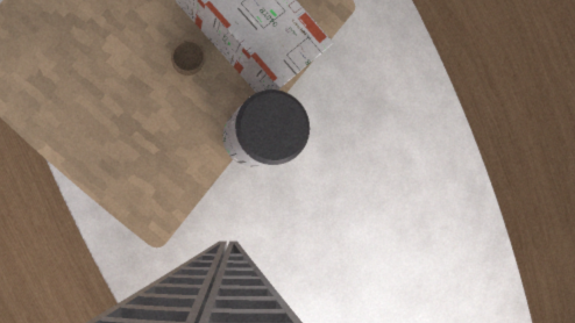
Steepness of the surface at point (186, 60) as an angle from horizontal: 0 deg
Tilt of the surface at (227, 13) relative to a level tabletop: 0 deg
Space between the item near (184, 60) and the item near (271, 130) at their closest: 6.2 cm
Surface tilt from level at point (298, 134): 1 deg
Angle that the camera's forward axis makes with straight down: 14 deg
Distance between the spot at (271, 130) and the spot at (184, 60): 16.6 cm
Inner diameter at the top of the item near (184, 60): 3.3 cm
